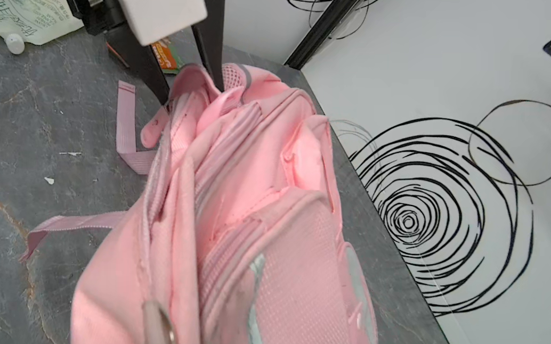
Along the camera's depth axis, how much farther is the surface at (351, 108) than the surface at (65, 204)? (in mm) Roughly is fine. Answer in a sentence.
It's 523 mm deeper.
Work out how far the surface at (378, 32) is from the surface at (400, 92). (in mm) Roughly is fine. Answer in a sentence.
It comes to 145 mm.
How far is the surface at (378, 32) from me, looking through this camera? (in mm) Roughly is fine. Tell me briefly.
About 840 mm from the camera.
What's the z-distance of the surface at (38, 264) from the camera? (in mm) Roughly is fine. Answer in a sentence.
The camera is 282 mm from the surface at (38, 264).
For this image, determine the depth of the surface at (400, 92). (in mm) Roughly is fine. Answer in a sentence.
The depth is 786 mm.
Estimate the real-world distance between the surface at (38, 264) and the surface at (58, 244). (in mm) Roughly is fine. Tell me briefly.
Just about 27 mm.
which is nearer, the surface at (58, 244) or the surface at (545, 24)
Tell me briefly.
The surface at (58, 244), it seems.
